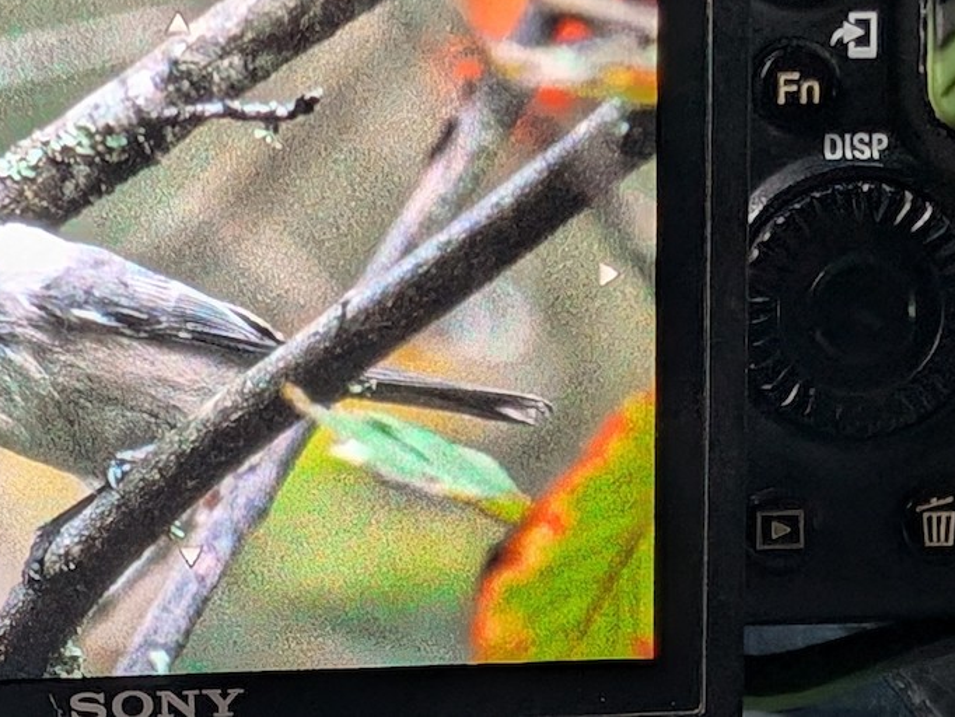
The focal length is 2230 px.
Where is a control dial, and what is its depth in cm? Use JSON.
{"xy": [863, 310], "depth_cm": 15.2}
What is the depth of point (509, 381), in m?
0.147
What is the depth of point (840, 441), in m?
0.155
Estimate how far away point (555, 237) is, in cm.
14.5
